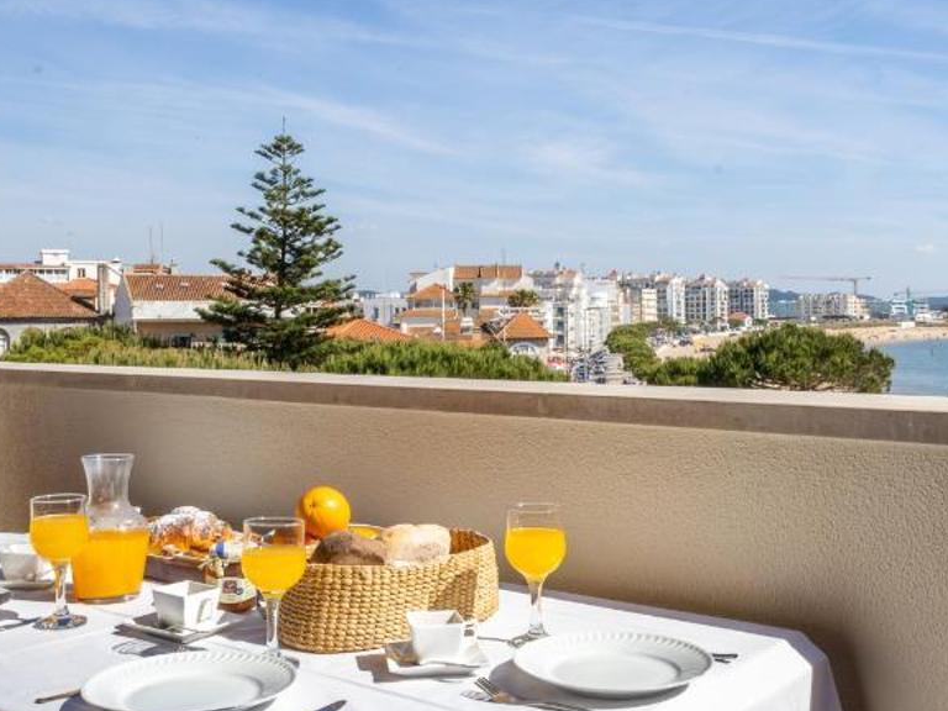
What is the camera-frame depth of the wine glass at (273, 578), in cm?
137.2
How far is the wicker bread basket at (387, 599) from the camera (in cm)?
141.1
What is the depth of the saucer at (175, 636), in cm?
146.6
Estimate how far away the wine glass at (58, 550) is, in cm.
152.9
